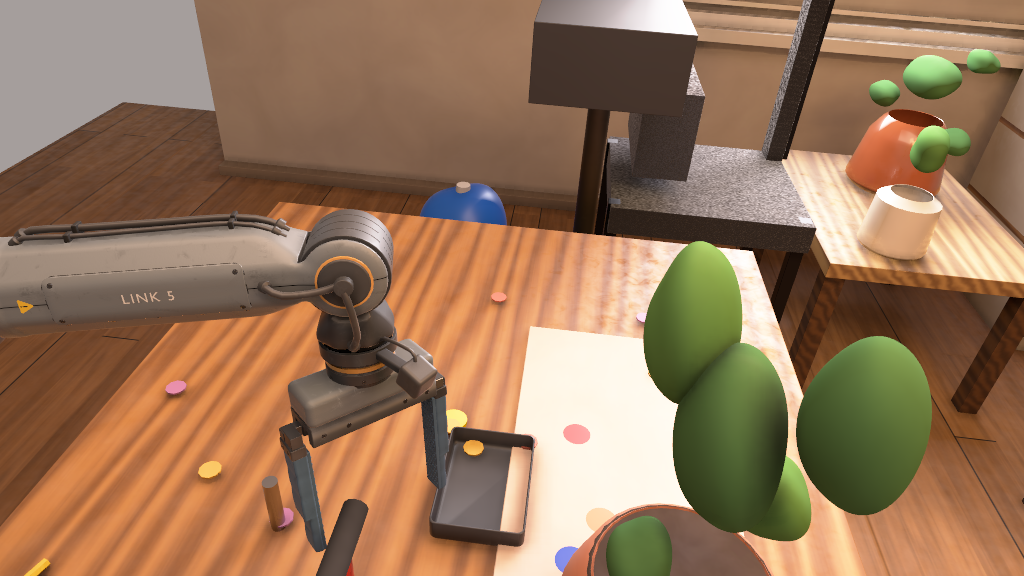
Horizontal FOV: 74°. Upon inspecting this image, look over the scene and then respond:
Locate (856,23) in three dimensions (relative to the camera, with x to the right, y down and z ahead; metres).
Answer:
(1.399, -1.074, 2.786)

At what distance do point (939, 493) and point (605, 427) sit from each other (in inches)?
57.61

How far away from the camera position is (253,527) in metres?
0.934

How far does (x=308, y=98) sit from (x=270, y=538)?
2.697 metres

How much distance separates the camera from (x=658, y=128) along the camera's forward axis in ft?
5.938

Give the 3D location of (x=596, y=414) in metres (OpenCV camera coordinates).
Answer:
(0.140, 0.210, 1.139)

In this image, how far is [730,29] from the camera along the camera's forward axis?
2.789 metres

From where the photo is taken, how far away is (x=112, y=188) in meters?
3.258

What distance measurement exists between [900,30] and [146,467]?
9.887ft

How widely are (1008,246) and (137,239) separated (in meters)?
2.477

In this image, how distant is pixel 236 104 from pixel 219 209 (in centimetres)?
54.0

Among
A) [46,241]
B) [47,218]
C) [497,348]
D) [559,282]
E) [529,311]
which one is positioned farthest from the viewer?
[47,218]

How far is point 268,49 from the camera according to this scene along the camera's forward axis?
10.255 ft

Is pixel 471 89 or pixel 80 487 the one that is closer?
pixel 80 487

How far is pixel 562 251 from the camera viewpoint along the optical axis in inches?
62.24

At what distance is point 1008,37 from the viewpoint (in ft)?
8.968

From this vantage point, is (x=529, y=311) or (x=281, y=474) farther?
(x=529, y=311)

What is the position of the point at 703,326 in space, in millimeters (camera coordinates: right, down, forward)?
(151, 30, 540)

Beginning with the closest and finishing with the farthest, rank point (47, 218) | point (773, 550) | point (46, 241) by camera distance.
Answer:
point (46, 241), point (773, 550), point (47, 218)

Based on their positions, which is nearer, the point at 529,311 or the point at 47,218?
the point at 529,311

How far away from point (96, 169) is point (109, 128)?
55.2 centimetres

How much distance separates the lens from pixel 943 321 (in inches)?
107.80

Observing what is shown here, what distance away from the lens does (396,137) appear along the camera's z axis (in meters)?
3.297
